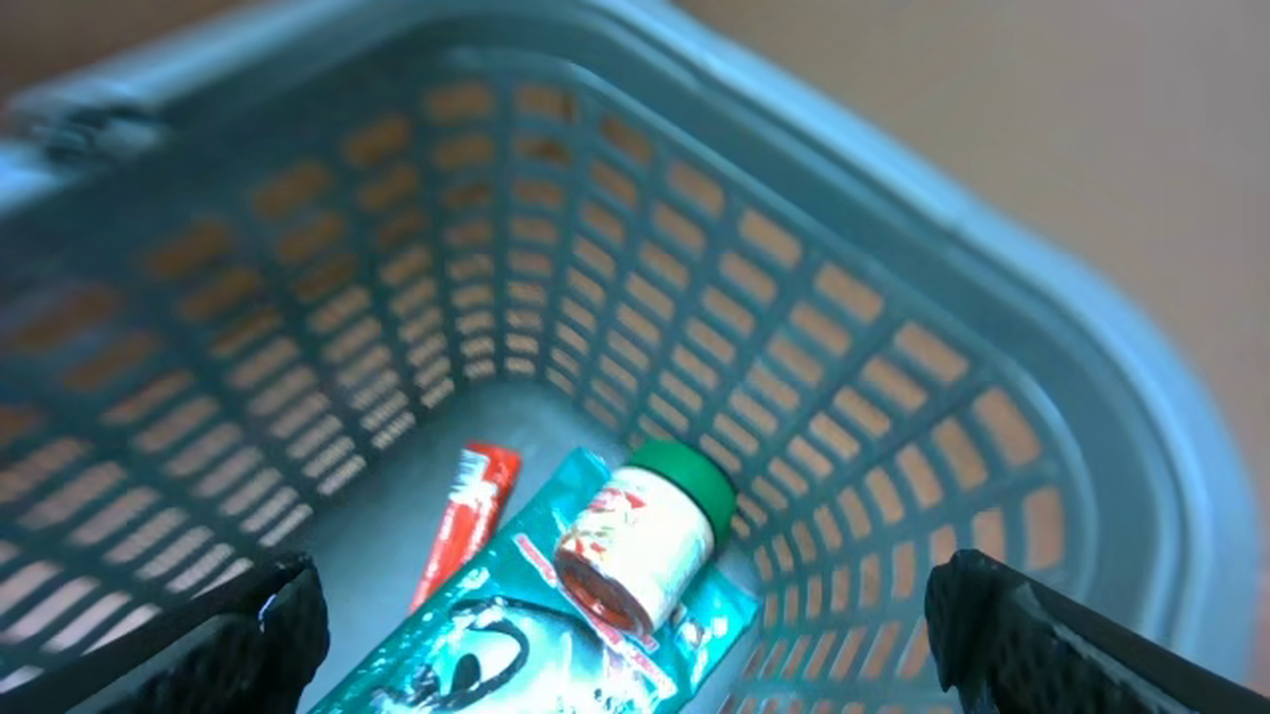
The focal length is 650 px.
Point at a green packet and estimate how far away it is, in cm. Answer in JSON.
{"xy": [501, 647], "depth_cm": 32.5}
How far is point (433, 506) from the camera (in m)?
0.36
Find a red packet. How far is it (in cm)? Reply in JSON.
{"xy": [487, 463], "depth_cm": 37.6}
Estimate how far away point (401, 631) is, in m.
0.32
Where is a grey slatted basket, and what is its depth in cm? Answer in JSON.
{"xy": [447, 197], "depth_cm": 26.4}
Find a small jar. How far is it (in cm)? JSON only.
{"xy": [645, 534], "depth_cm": 31.5}
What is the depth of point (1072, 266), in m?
0.19
